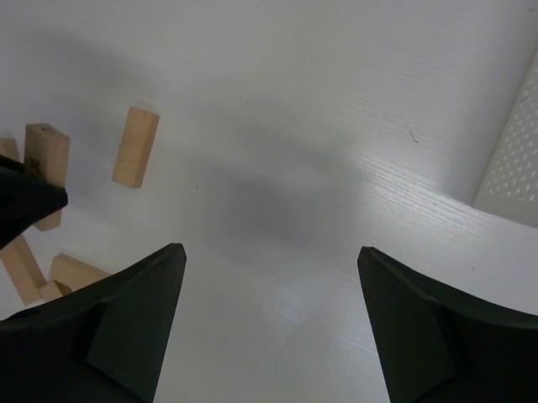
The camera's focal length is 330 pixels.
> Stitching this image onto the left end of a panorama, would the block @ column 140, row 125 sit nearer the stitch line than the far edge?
no
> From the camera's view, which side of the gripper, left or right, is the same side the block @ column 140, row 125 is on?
left
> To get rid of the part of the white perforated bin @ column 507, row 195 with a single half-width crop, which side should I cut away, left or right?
right
